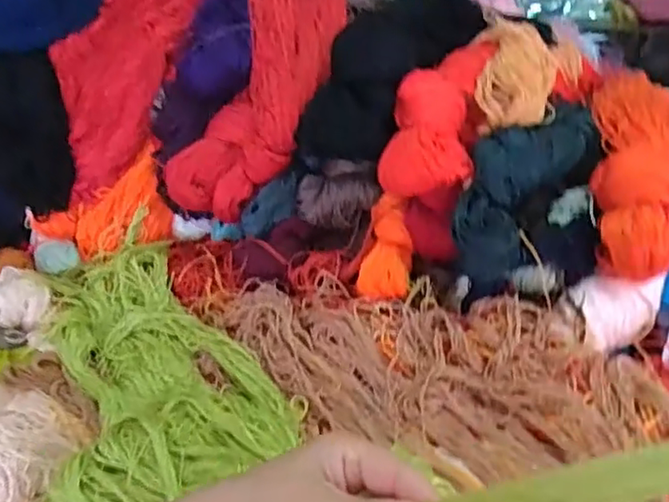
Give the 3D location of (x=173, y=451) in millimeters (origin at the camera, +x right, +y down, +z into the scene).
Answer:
(-130, 162, 518)

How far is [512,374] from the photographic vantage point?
541 millimetres

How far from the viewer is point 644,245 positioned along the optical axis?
523 millimetres

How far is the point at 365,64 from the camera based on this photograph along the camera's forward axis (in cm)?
59.7

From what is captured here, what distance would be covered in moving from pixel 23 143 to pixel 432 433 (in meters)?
0.558

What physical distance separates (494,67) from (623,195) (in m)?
0.177

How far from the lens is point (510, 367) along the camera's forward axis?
0.541m

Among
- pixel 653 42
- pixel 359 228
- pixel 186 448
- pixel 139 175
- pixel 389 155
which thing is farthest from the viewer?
pixel 653 42

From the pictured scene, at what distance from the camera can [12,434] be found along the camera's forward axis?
21.86 inches

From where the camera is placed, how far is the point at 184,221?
2.418ft

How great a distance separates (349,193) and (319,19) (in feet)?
0.663

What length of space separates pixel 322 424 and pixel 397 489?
10.08 inches

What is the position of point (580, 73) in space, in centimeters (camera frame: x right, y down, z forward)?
(28.4, -20.5, 73.9)

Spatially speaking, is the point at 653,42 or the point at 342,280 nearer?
the point at 342,280

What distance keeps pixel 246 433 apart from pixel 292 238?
201mm

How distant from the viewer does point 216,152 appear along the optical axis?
65.1 centimetres

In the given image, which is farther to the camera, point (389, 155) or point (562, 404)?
point (389, 155)

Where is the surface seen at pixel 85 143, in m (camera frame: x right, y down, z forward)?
(-0.283, -0.122, 0.730)

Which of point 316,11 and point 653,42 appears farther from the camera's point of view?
point 653,42

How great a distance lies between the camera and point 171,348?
637mm

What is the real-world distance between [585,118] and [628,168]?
0.325ft

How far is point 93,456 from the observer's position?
52.0cm

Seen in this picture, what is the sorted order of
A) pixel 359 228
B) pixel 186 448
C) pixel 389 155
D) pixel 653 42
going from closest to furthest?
pixel 186 448, pixel 389 155, pixel 359 228, pixel 653 42
